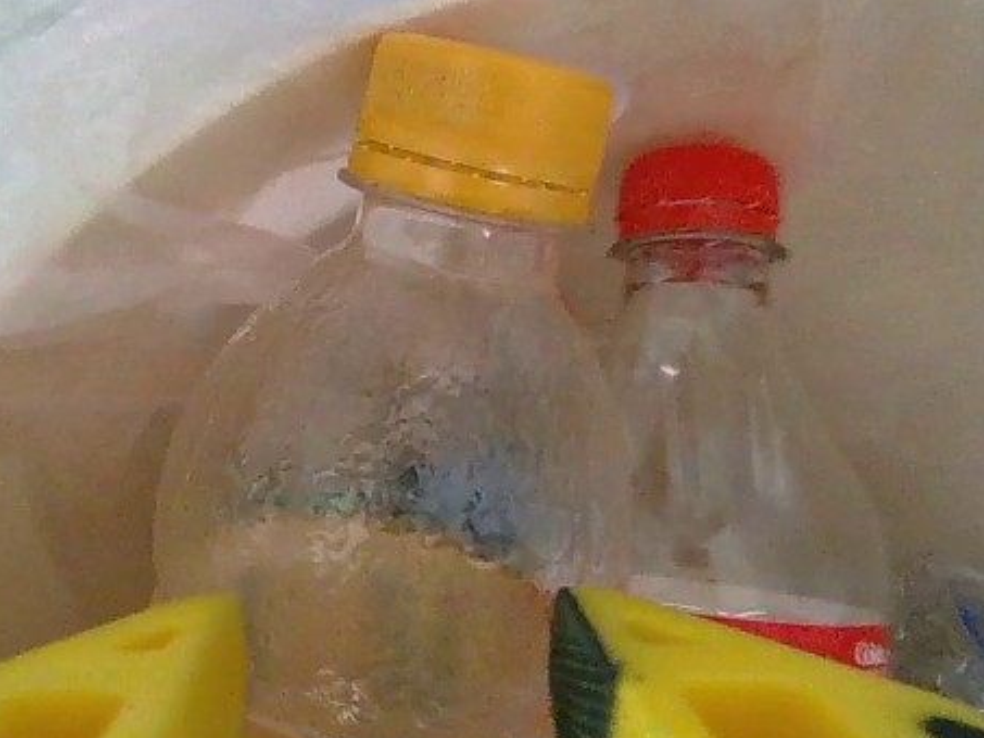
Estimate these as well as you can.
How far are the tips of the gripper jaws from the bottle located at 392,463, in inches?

0.7 inches

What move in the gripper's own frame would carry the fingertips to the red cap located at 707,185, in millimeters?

Right 56 millimeters; up 26 millimeters; forward 79 millimeters

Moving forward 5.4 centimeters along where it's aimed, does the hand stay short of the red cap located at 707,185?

Yes

